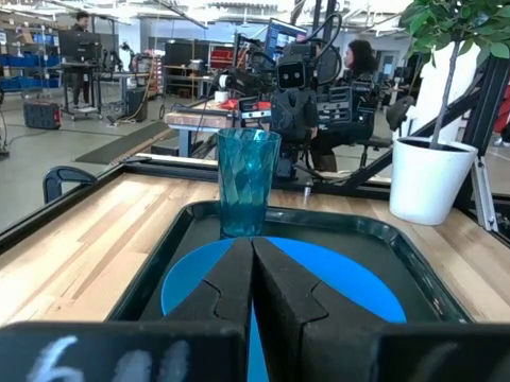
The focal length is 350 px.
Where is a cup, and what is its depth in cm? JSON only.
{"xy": [247, 144], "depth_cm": 47.4}
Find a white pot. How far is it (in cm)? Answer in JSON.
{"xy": [428, 170], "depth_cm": 58.1}
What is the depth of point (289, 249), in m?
0.462
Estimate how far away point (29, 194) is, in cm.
278.2
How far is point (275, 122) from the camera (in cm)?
56.8
